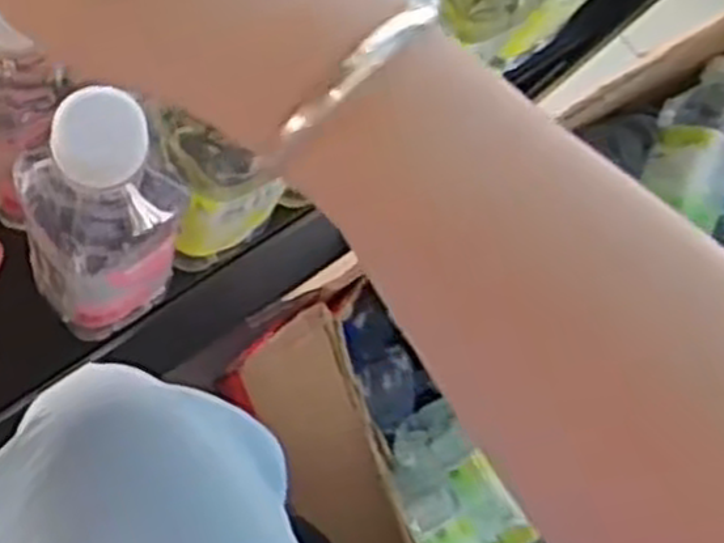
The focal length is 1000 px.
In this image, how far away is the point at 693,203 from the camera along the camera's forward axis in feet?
2.827

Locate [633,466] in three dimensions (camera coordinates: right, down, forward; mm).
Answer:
(61, 48, 271)

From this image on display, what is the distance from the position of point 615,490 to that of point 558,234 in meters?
0.065

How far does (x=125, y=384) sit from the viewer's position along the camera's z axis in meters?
0.503

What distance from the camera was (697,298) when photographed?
10.46 inches

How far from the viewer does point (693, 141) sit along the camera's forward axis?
874 mm

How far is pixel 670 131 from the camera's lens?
89.1 cm

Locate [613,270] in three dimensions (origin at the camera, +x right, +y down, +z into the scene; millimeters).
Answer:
(54, 0, 264)

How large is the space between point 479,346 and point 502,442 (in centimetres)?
2.8

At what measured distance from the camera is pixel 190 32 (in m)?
0.226

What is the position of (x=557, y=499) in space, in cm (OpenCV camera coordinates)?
(4.6, 5.9, 28.1)

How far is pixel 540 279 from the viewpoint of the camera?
0.863 feet

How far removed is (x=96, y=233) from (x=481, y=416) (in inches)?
5.96

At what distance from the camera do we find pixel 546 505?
0.283 meters

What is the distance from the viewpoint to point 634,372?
26.5 centimetres
